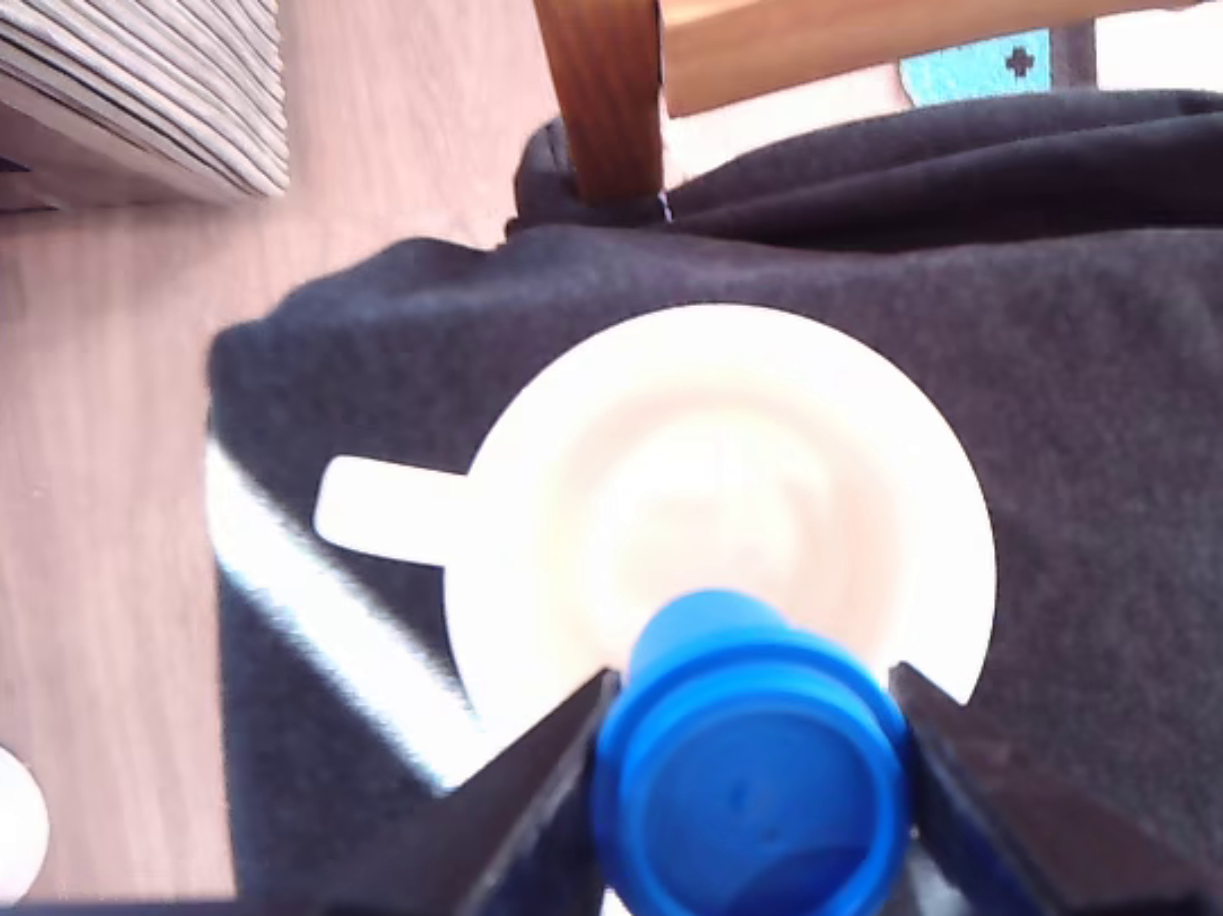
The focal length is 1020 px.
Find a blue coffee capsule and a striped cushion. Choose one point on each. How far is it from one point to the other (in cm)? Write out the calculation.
Blue coffee capsule: at (753, 783), depth ≈ 9.7 cm
Striped cushion: at (127, 32), depth ≈ 57.8 cm
Difference in the image plane ≈ 42.8 cm
Depth difference = 57.8 − 9.7 = 48.1 cm
Distance = √(difference in the image plane² + depth difference²) = √(42.8² + 48.1²) = 64.4 cm
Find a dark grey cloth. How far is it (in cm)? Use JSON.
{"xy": [1156, 417], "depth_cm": 23.5}
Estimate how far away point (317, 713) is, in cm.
22.9
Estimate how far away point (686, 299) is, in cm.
24.1
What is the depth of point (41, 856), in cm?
78.8
